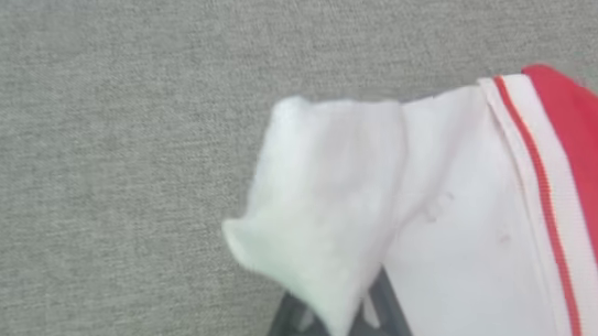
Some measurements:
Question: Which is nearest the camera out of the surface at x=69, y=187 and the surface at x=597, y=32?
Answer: surface at x=69, y=187

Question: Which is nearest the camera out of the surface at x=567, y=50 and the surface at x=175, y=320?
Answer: surface at x=175, y=320

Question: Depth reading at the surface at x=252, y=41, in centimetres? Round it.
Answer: 21

